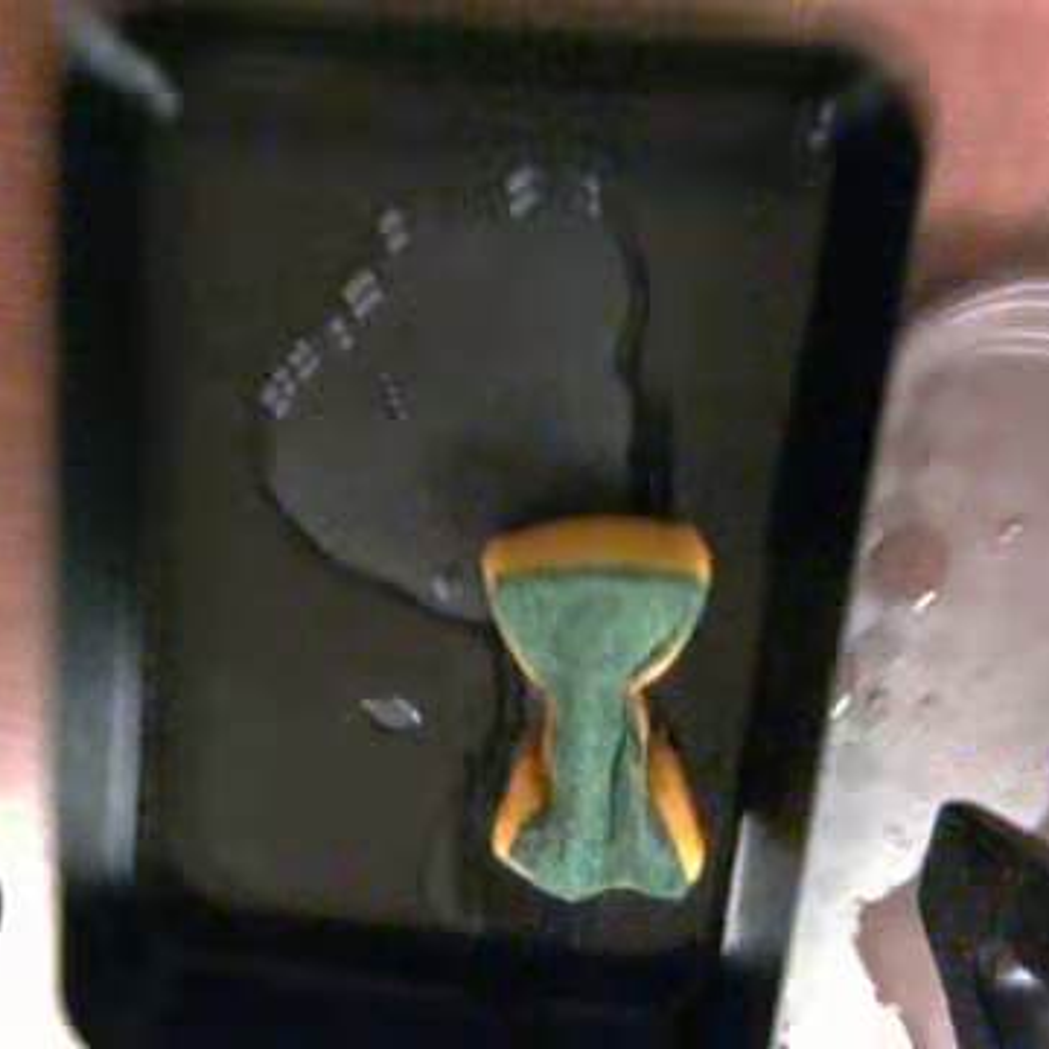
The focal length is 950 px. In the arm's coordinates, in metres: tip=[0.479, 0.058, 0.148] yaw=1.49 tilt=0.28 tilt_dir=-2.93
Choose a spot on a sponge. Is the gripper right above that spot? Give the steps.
Sponge: at (595, 581)
Where the gripper would land: (510, 565)
Error right in the picture ≈ 0.020 m
Error up in the picture ≈ -0.001 m
Picture right, in the arm's axes = (cos(yaw), sin(yaw)) = (cos(1.49), sin(1.49)) = (0.081, 0.997)
Picture up, in the arm's axes = (-sin(yaw), cos(yaw)) = (-0.997, 0.081)
Move = error right × picture right + error up × picture up = 0.020 × (0.081, 0.997) + (-0.001) × (-0.997, 0.081) = (0.003, 0.020) m
Target = tip + move = (0.479, 0.058) + (0.003, 0.020) = (0.482, 0.078) m
Distance to move = √(0.003² + 0.020²) = 0.02022 m
Lined up (within 0.02 m)? 0.02022 ≥ 0.02, so no
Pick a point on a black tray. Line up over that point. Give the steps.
Black tray: at (292, 901)
Where the gripper would land: (510, 565)
Error right in the picture ≈ -0.062 m
Error up in the picture ≈ -0.109 m
Picture right, in the arm's axes = (cos(yaw), sin(yaw)) = (cos(1.49), sin(1.49)) = (0.081, 0.997)
Picture up, in the arm's axes = (-sin(yaw), cos(yaw)) = (-0.997, 0.081)
Move = error right × picture right + error up × picture up = -0.062 × (0.081, 0.997) + (-0.109) × (-0.997, 0.081) = (0.104, -0.071) m
Target = tip + move = (0.479, 0.058) + (0.104, -0.071) = (0.583, -0.013) m
Distance to move = √(0.104² + (-0.071)²) = 0.126 m
Lined up to begin with (within 0.02 m)? 0.126 ≥ 0.02, so no
